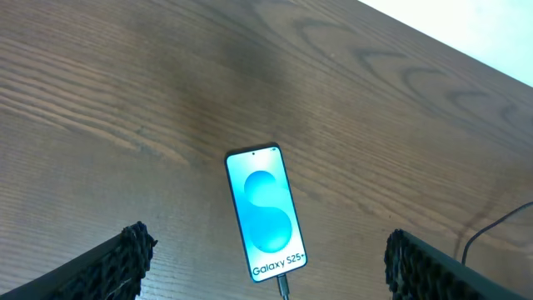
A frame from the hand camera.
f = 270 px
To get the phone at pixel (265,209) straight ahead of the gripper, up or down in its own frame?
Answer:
down
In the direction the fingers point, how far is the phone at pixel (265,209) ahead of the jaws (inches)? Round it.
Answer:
8
